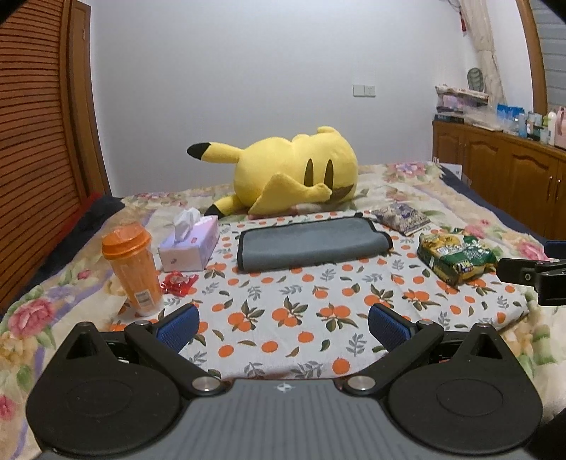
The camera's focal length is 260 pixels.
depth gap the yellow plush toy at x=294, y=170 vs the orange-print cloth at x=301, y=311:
0.361 m
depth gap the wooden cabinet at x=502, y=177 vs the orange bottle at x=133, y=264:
0.750 m
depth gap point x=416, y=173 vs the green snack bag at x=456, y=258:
0.629 m
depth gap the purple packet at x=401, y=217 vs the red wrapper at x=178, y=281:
0.134 m
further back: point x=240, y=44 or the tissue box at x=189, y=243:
point x=240, y=44
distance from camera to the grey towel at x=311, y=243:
0.518 m
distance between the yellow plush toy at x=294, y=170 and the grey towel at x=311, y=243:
0.304 m
